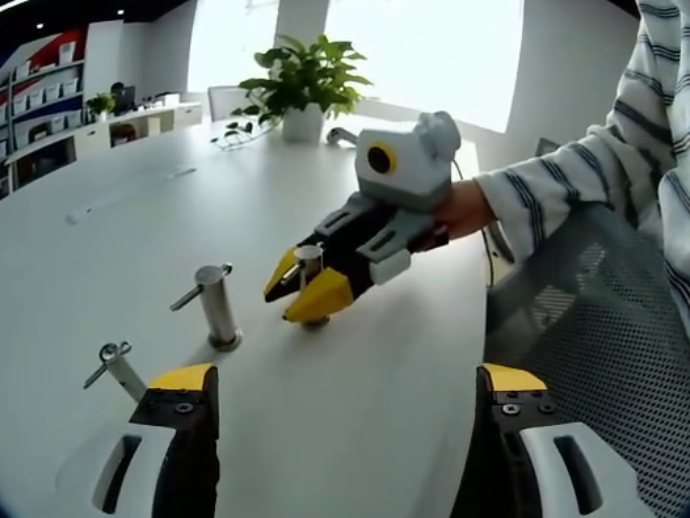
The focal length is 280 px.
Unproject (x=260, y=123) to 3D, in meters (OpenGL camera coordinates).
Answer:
(-0.238, 0.378, -0.690)

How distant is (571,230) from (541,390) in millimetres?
217

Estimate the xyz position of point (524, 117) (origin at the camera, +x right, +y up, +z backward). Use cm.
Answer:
(150.2, 116.4, -174.3)

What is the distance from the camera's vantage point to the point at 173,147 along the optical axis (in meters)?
0.67

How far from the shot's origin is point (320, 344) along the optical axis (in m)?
0.21

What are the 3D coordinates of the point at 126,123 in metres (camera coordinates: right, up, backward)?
(-2.871, 1.739, -2.472)

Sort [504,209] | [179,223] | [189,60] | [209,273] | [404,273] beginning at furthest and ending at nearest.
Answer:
[189,60]
[179,223]
[404,273]
[504,209]
[209,273]

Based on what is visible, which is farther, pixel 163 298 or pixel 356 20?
pixel 356 20

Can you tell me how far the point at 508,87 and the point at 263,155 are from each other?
2217mm

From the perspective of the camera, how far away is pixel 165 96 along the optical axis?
2.61m

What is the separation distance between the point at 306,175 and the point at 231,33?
142.15 inches

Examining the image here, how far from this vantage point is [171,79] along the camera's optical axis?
124.59 inches

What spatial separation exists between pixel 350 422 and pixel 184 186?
464 millimetres

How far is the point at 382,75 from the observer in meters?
2.10

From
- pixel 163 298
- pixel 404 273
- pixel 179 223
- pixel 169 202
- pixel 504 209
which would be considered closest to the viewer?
pixel 163 298

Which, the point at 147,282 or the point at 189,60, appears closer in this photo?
the point at 147,282

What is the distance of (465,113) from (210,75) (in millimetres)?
3280

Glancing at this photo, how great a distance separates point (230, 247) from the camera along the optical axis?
299 millimetres

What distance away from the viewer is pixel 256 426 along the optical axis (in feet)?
0.47

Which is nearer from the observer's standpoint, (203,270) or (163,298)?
(203,270)

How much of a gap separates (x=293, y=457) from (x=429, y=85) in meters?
2.57

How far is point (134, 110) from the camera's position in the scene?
2305 mm

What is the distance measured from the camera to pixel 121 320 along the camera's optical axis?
182 millimetres
